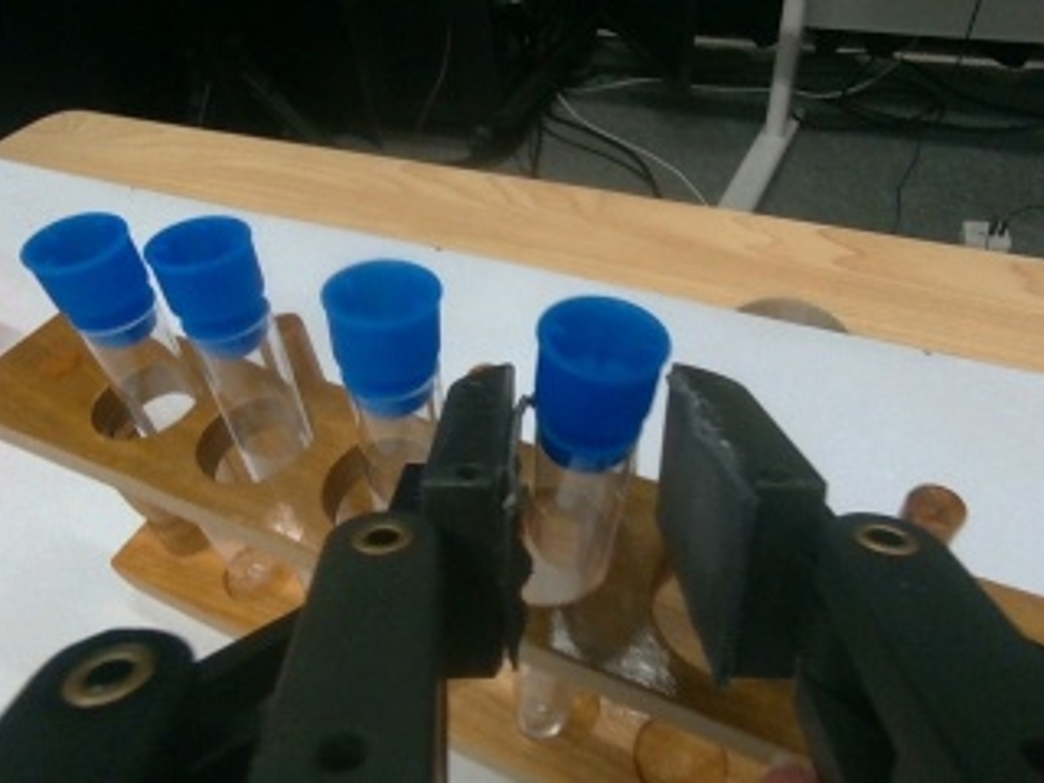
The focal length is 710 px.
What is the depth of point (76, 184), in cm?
40.3
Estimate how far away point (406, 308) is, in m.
0.098
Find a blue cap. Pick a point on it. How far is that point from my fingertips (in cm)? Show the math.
Where the fingertips would meet: at (576, 431), depth: about 11.2 cm
Blue cap: at (605, 344), depth: about 7.7 cm
Ahead = object depth - fingertip depth = 7.7 - 11.2 = -3.5 cm
Right of the fingertips: about 0.0 cm
Down from the fingertips: about -1.2 cm
Total distance = sqrt(ahead^2 + right^2 + down^2) = sqrt((-3.5)^2 + 0.0^2 + (-1.2)^2) = 3.7 cm
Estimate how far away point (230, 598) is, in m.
0.193
